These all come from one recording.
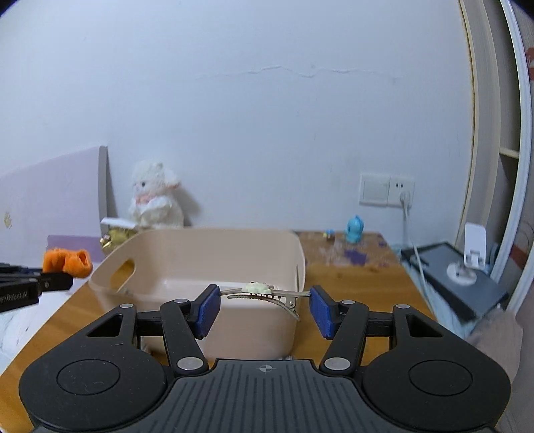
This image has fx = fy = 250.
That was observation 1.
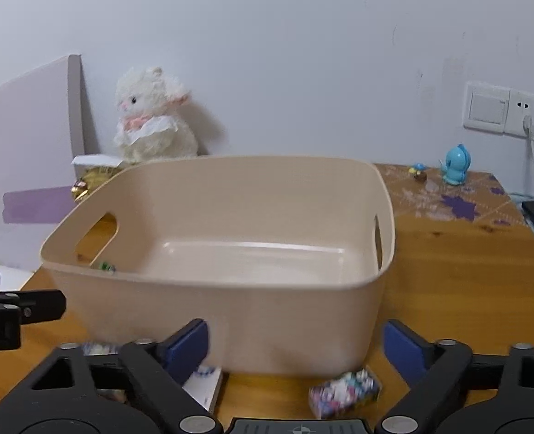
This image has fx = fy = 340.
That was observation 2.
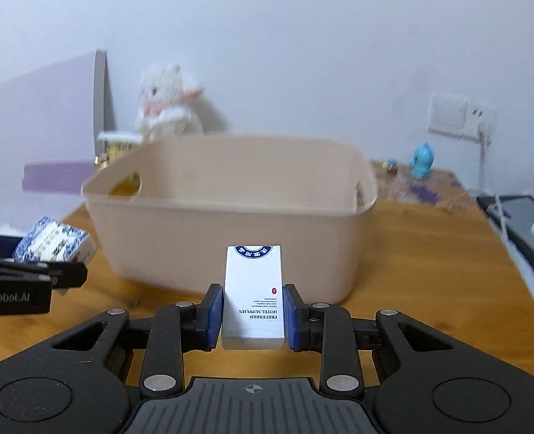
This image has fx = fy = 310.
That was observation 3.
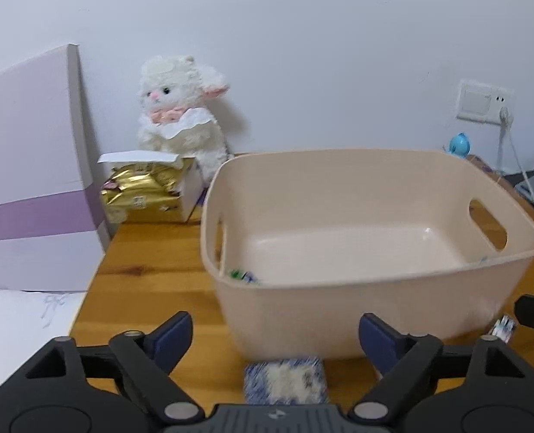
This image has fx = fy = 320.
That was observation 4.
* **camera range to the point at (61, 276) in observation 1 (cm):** 17
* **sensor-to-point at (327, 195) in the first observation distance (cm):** 67
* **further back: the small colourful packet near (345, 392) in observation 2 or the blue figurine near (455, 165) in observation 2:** blue figurine
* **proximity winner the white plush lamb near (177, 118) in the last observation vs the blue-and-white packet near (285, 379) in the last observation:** blue-and-white packet
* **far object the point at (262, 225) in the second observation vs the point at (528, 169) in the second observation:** point at (528, 169) in the second observation
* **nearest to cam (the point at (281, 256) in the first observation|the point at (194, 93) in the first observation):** point at (281, 256) in the first observation
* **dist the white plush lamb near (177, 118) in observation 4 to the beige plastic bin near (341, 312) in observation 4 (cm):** 41
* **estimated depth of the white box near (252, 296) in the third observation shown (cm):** 14
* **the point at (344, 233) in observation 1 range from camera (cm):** 69
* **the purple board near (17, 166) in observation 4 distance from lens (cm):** 53
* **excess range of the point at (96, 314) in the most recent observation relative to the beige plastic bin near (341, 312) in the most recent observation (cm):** 11
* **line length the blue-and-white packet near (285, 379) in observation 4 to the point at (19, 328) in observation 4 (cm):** 72
